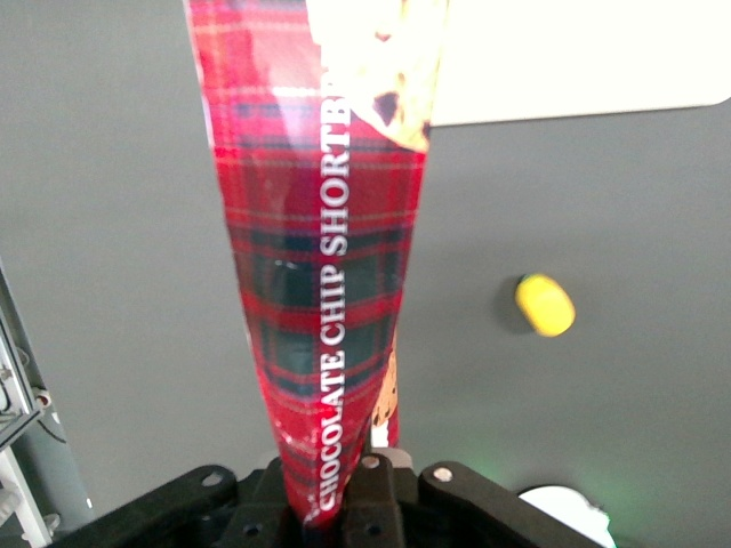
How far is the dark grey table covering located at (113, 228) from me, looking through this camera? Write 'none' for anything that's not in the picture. Roughly 50.1 cm from the viewpoint.
